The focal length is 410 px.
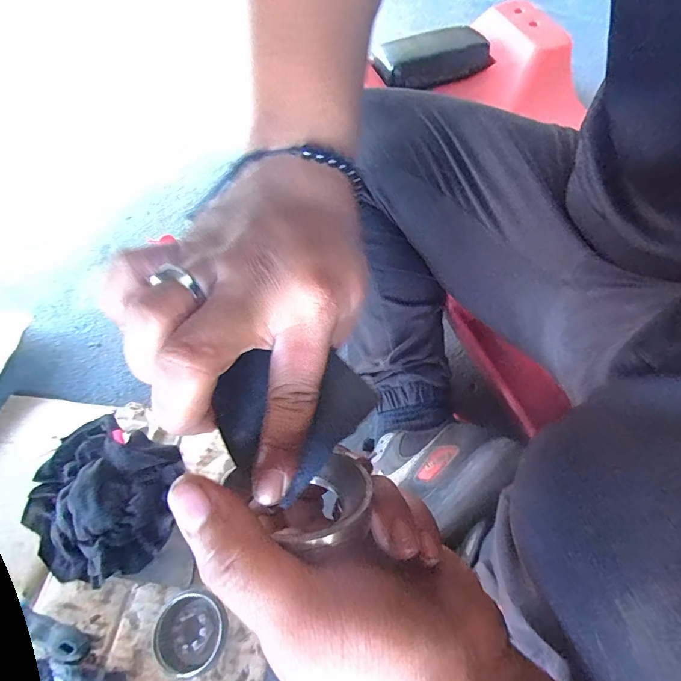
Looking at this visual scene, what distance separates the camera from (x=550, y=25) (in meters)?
0.773

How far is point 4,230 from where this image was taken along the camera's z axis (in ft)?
2.235

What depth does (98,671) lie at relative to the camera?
0.421 metres

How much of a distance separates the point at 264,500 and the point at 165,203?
721 millimetres

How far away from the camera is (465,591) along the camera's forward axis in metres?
0.163

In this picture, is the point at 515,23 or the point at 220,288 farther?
the point at 515,23

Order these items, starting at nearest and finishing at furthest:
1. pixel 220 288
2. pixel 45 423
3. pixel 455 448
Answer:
pixel 220 288, pixel 455 448, pixel 45 423

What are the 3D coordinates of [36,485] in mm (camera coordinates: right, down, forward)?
(-371, 177, 505)

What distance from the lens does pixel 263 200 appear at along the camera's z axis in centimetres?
19.4

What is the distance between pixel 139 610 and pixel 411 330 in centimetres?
42.8

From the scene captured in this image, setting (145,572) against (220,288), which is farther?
(145,572)

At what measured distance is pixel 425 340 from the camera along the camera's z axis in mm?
474

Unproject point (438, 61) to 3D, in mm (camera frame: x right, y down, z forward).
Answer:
(181, -516, 766)

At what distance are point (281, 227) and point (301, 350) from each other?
2.16 inches

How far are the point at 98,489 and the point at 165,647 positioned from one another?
7.33 inches

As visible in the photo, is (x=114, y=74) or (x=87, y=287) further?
(x=87, y=287)

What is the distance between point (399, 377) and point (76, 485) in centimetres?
40.0

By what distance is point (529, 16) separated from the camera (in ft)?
2.585

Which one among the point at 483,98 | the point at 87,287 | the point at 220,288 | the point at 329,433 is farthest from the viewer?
the point at 483,98

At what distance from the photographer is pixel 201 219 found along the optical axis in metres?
0.201

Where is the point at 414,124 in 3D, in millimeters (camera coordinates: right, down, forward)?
(79, -232, 445)

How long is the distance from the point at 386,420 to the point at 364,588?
1.138ft

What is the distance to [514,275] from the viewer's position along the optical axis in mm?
400
